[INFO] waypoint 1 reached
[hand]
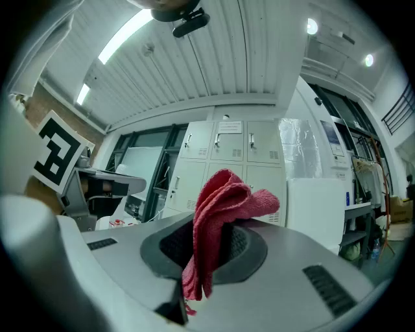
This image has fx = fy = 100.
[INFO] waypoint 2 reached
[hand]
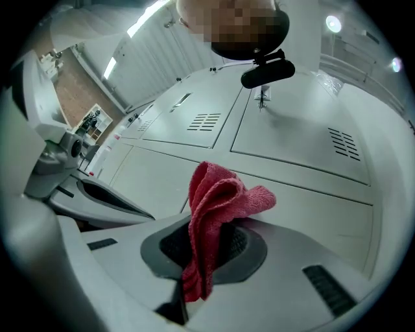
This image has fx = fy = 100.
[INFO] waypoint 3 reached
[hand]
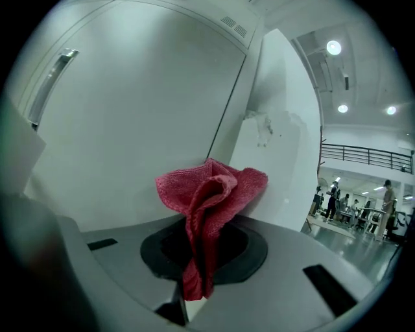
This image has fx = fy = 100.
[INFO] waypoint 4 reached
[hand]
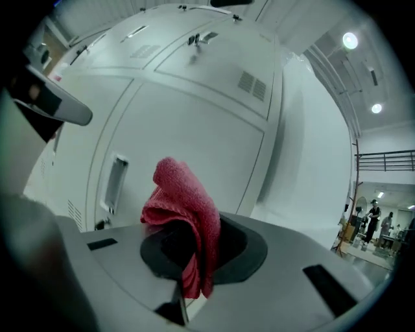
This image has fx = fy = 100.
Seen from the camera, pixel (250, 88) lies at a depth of 0.6ft.
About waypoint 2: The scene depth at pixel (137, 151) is 0.8ft.
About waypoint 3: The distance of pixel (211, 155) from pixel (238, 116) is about 0.2ft.
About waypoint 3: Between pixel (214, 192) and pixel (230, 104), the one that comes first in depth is pixel (214, 192).
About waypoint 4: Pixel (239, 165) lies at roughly 0.5ft from the camera.
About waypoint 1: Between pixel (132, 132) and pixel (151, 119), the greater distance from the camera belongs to pixel (132, 132).
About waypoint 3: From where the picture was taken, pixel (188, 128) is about 0.3ft away.
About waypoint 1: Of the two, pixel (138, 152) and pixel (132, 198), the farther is pixel (138, 152).
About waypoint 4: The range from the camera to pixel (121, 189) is 0.4ft.
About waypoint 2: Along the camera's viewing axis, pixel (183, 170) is 0.5ft out.
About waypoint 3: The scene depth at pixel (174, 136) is 0.3ft.
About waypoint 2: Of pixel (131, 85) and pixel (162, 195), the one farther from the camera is pixel (131, 85).
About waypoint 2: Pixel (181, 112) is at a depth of 0.8ft.
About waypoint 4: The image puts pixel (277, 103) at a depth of 0.6ft.
